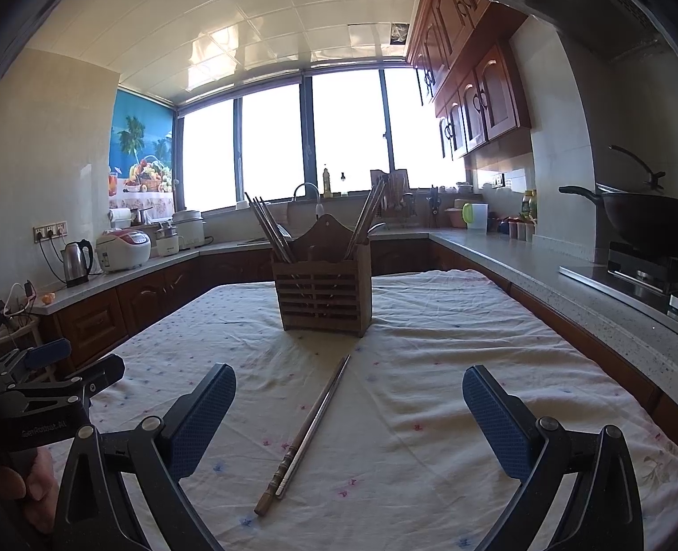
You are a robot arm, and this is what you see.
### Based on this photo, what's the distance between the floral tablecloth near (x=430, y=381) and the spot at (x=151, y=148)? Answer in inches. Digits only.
104.0

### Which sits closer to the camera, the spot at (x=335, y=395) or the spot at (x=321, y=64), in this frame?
spot at (x=335, y=395)

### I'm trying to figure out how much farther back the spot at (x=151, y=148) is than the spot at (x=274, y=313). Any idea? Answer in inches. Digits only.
49.9

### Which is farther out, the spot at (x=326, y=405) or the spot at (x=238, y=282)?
spot at (x=238, y=282)

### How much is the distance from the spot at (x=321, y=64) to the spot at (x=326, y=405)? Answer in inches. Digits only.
101.0

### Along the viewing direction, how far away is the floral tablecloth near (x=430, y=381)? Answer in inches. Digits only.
10.8

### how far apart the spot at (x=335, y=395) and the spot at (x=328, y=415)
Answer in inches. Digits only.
1.3

